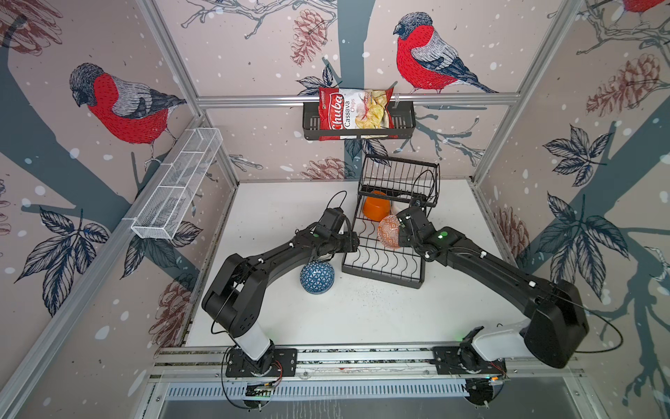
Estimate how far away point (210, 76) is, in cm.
89.9
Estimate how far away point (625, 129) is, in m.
0.592
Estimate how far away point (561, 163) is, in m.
0.773
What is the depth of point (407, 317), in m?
0.838
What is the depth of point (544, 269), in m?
0.862
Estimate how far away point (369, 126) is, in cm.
90.3
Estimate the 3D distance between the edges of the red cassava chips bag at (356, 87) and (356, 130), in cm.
14.3
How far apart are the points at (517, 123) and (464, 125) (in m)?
0.187
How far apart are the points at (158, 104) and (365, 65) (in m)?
0.686
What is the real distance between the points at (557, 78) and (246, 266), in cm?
104.0
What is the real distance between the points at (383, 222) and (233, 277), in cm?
52.3
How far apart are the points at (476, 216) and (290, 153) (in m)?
0.875
